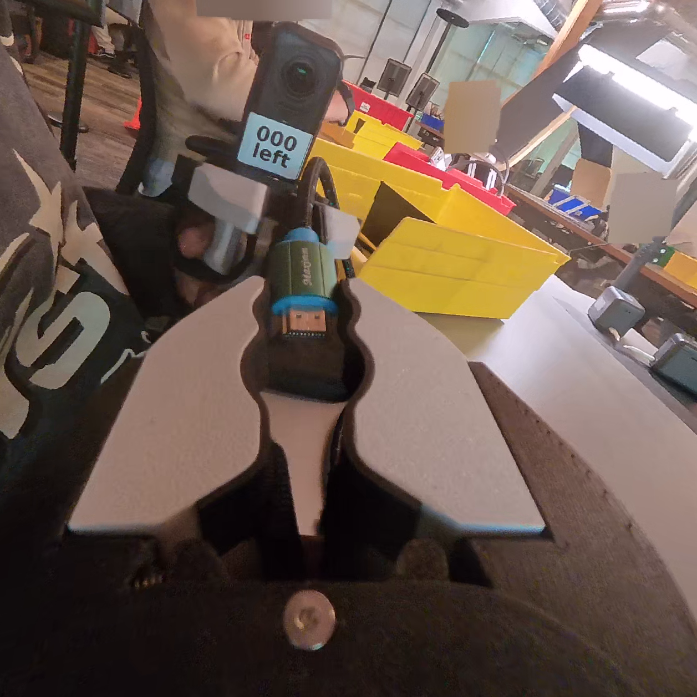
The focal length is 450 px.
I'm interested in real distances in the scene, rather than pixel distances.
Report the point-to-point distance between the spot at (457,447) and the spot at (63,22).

They're about 4378 mm apart.

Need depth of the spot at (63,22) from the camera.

It's about 2961 mm away.

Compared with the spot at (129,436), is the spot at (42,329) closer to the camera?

no

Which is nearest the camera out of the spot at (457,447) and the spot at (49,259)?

I'd say the spot at (457,447).

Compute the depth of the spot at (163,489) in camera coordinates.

Approximately 68 mm.

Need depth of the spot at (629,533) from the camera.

Depth: 70 mm.

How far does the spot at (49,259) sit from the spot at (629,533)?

It's about 226 mm.

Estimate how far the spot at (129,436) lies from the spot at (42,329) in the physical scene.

About 174 mm apart.

